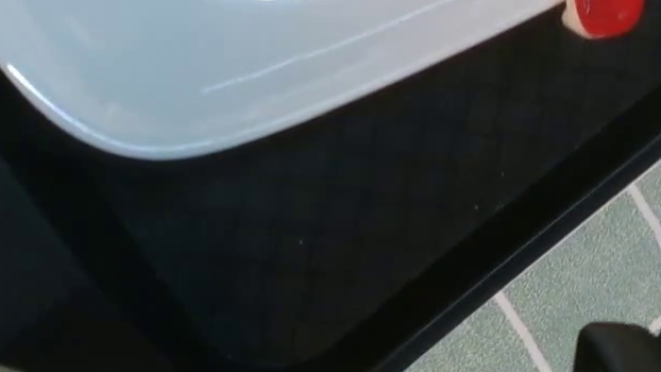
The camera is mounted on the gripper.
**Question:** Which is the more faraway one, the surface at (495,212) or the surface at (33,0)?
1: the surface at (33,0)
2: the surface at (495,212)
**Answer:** 2

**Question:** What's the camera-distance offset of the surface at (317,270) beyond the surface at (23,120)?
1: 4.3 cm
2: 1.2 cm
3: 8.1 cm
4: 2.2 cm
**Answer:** 1

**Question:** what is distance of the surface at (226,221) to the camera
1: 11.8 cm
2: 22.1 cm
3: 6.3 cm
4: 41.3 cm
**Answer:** 2

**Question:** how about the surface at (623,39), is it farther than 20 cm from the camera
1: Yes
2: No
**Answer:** 1

